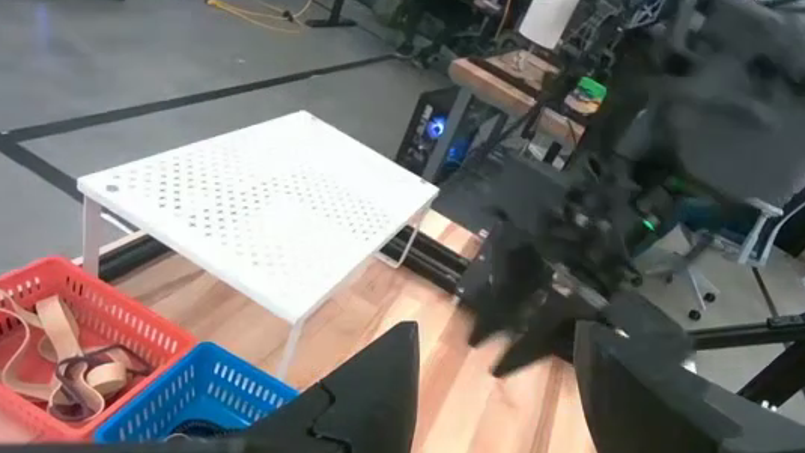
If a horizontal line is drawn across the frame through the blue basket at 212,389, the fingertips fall above it.
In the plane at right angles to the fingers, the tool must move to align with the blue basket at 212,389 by 23 cm to the left and 21 cm down.
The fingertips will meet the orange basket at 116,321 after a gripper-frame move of 32 cm to the left, 15 cm down and 29 cm forward.
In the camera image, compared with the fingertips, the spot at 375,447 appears lower.
